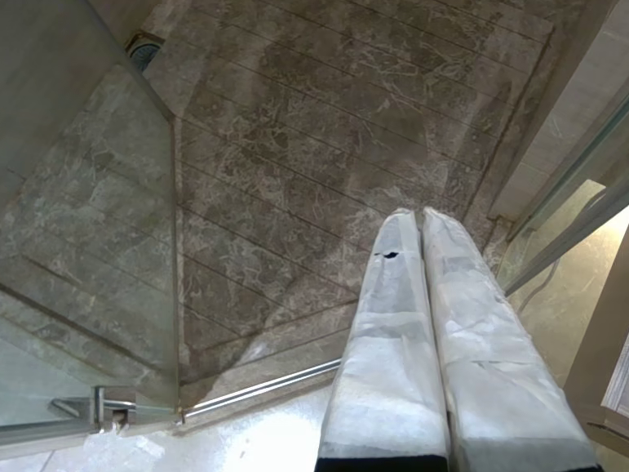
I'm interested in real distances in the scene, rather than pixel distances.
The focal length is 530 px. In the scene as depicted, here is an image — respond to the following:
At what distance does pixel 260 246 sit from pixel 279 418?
310 mm

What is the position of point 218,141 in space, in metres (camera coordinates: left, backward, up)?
(0.186, -1.078, 0.184)

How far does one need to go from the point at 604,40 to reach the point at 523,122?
1.876 ft

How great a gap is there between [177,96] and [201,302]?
16.90 inches

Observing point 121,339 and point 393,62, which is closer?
point 121,339

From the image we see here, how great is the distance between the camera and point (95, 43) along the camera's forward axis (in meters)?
0.77

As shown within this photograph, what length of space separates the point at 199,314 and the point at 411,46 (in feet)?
2.24

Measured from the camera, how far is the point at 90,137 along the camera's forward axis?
2.449ft

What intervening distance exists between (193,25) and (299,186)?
0.44 meters

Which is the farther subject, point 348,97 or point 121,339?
point 348,97

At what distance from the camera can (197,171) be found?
1.06 metres

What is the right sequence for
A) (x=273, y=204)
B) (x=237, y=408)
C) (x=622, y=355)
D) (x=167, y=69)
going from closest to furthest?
1. (x=622, y=355)
2. (x=237, y=408)
3. (x=273, y=204)
4. (x=167, y=69)

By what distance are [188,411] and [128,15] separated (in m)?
0.80

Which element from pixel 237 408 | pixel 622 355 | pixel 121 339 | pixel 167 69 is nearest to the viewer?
pixel 622 355

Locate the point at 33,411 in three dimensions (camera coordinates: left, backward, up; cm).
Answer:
(28.9, -57.9, -18.4)

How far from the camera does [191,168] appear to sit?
1.07 metres

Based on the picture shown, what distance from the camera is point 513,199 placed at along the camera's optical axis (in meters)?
0.87

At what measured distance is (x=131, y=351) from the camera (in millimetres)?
790

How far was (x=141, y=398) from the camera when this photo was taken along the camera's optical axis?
77.1 centimetres

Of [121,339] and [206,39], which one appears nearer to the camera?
[121,339]

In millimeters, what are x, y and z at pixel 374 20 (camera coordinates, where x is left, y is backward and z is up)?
(-129, -1126, 452)

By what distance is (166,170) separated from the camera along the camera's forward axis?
100.1 centimetres

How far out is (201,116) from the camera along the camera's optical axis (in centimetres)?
110.0
